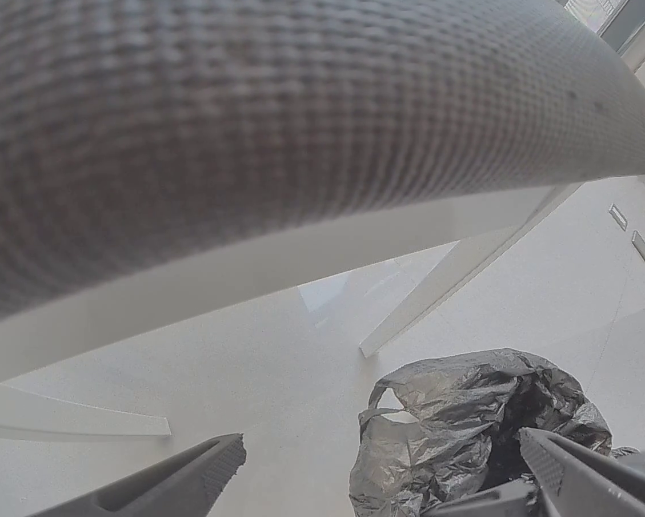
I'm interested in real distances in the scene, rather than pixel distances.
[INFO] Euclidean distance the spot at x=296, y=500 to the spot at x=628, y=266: 126.9 cm.
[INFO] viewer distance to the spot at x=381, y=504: 16.0 cm.
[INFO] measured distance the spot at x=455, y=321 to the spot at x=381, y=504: 40.9 cm.
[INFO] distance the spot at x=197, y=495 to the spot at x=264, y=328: 39.6 cm.
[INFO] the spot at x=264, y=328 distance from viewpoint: 45.1 cm.
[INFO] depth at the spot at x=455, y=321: 50.7 cm.
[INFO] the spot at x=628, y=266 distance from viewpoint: 73.1 cm.
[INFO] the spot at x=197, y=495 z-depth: 6.1 cm.
